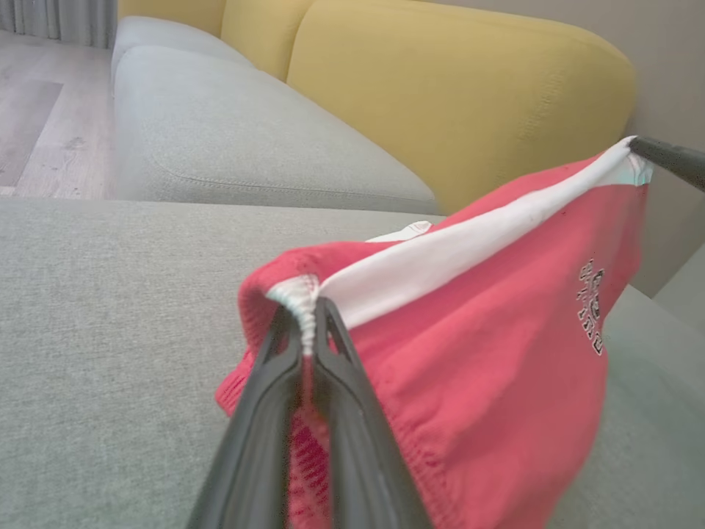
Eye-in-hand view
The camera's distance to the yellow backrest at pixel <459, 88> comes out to 0.78 m.
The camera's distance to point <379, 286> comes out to 0.13 m.
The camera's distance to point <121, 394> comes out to 0.14 m.
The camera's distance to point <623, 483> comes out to 0.21 m.
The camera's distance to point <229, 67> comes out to 1.12 m.
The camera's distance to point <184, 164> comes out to 0.47 m.
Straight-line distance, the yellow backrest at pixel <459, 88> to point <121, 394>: 0.82 m.
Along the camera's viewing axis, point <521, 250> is 0.19 m out.
